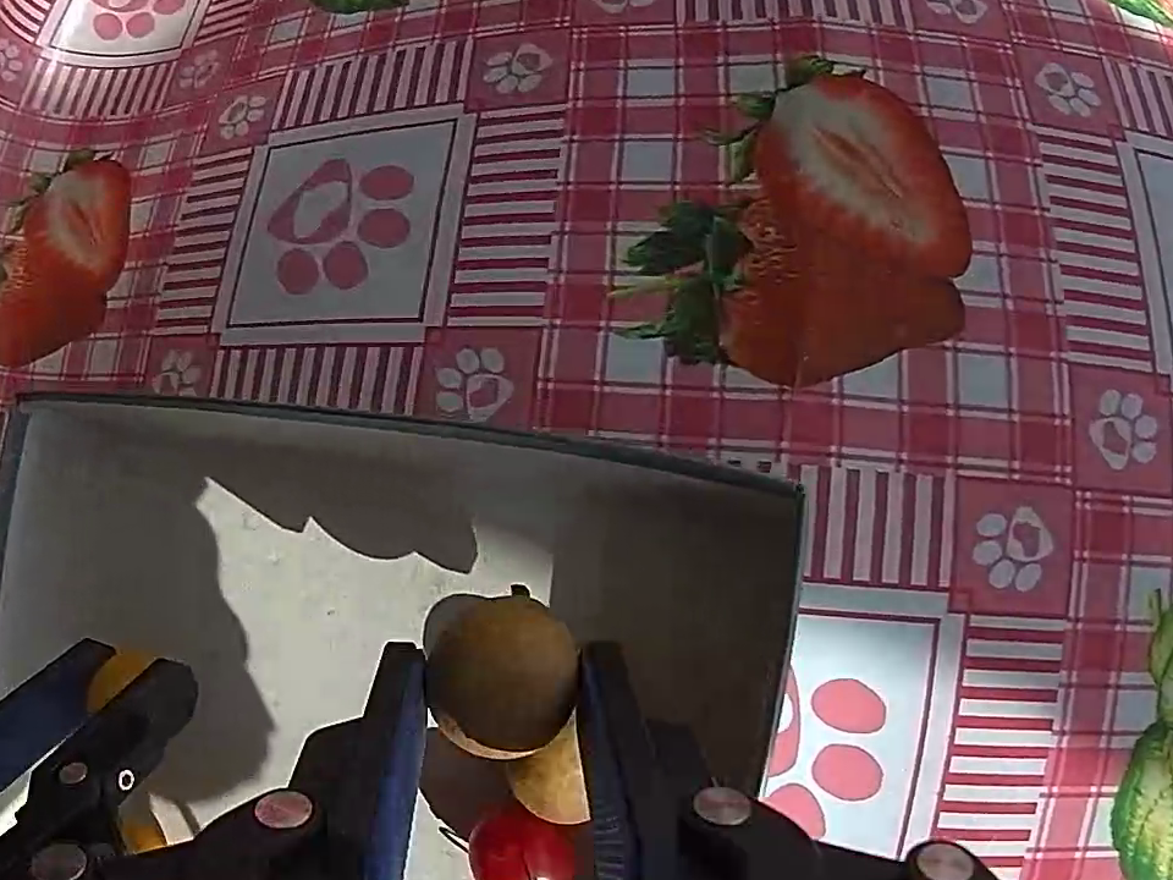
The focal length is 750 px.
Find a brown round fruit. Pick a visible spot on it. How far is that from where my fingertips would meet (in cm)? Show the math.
Where the fingertips would meet: at (503, 685), depth ≈ 12.9 cm
Brown round fruit: at (505, 660), depth ≈ 11.3 cm
Ahead = object depth - fingertip depth = 11.3 - 12.9 = -1.6 cm
Right of the fingertips ≈ 0.0 cm
Down from the fingertips ≈ -0.8 cm
Total distance = sqrt(ahead^2 + right^2 + down^2) = sqrt((-1.6)^2 + 0.0^2 + (-0.8)^2) = 1.8 cm
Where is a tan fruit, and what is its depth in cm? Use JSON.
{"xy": [546, 782], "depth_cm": 13.5}
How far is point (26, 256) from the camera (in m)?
0.237
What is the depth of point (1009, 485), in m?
0.137
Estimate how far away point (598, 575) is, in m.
0.162
